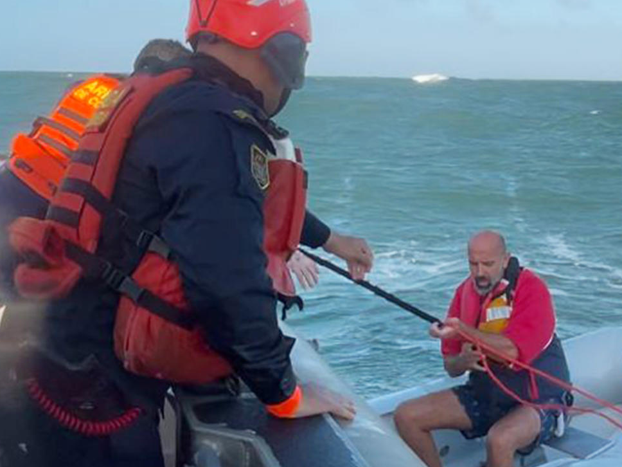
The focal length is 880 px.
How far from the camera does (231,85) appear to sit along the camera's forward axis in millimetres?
1923

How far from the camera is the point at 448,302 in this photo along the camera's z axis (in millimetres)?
12139

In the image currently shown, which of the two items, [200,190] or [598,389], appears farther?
[598,389]

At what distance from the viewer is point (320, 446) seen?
1.71m

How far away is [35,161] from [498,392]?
3.86 metres

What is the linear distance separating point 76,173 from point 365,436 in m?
0.83

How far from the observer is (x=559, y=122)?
43.3 metres

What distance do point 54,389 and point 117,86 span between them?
0.69 meters

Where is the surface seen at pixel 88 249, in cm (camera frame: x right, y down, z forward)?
(-47, 3, 188)

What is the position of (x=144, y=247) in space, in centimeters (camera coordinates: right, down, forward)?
(-35, 3, 185)

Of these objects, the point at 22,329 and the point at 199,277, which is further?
the point at 22,329

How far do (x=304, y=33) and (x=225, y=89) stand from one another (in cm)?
27

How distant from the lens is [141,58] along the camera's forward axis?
2.12 m

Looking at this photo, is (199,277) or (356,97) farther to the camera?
(356,97)

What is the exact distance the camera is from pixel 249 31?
6.25 feet

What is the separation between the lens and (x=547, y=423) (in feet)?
18.6

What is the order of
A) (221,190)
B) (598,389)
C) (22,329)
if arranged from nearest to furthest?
(221,190) < (22,329) < (598,389)

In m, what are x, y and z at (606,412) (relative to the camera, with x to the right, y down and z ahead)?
(2.27, 1.38, 6.70)

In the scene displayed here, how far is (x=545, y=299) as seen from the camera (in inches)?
210

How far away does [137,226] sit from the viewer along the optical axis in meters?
1.86

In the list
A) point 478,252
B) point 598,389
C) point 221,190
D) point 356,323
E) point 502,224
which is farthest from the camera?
point 502,224

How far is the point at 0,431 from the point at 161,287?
0.76 meters

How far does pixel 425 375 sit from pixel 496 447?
386 centimetres
